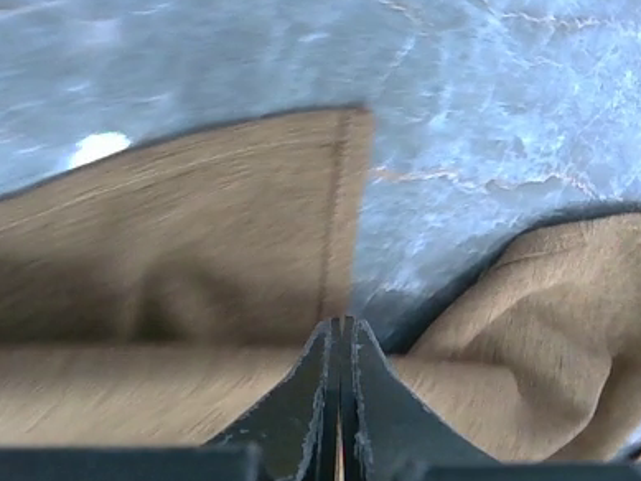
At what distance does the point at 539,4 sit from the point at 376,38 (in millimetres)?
54

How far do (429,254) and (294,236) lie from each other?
58 millimetres

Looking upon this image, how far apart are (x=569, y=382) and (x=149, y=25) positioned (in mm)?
229

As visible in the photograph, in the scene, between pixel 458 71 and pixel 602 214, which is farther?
pixel 602 214

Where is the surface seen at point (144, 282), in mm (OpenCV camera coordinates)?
(-49, 12, 182)

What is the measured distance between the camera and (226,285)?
19.6 cm

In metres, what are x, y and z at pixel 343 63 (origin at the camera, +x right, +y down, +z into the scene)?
(0.006, -0.046, 0.169)

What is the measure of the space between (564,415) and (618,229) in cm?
8.4

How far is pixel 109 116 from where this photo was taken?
0.150m

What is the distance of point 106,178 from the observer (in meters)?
0.159

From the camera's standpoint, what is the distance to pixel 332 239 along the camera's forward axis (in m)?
0.204

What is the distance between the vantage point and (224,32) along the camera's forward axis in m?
0.151

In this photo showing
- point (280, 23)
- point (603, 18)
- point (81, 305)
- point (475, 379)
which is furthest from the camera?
point (475, 379)

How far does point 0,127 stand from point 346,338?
8.7 centimetres

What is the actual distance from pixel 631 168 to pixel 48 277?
21.7 cm

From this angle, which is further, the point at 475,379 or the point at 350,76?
the point at 475,379

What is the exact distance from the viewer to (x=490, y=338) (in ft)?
0.848

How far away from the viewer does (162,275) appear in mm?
183

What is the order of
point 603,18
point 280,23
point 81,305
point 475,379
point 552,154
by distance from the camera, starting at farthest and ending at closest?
point 475,379 → point 552,154 → point 603,18 → point 81,305 → point 280,23

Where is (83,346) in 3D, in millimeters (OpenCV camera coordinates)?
(-66, 30, 182)

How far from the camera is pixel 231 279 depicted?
7.69 inches

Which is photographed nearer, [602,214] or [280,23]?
[280,23]

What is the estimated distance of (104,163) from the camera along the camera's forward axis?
0.514 feet
